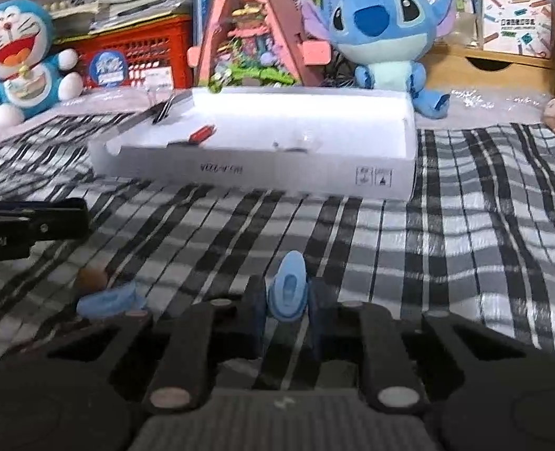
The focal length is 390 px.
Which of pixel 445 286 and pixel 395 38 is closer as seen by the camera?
pixel 445 286

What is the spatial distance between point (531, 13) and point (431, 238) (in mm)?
471

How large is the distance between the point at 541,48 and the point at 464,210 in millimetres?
419

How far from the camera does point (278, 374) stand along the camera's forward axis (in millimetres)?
168

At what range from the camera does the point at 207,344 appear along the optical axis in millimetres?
76

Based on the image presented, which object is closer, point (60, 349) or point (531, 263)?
point (60, 349)

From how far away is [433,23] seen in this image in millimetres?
427

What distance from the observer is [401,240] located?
244 mm

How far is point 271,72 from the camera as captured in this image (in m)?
0.519

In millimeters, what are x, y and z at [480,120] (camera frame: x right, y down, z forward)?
(263, -132, 445)

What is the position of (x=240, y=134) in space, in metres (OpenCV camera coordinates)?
(-0.041, -0.100, 0.421)

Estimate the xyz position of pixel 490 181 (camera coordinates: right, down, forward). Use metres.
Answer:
(0.171, -0.033, 0.281)

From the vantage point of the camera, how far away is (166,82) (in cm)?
65.8

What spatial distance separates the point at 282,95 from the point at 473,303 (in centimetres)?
38.3

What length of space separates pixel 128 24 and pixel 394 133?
514 mm

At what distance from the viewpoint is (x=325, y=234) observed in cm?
25.3

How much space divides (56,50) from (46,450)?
0.830 metres

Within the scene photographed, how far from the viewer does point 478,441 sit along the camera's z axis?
0.147 feet

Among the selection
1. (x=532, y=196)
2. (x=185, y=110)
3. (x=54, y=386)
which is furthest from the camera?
(x=185, y=110)

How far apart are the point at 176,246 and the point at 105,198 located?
104 mm

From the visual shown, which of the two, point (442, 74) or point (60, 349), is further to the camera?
point (442, 74)

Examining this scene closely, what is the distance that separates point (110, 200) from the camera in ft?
1.009

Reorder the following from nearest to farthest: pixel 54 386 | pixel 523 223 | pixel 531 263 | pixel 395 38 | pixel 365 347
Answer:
pixel 54 386
pixel 365 347
pixel 531 263
pixel 523 223
pixel 395 38
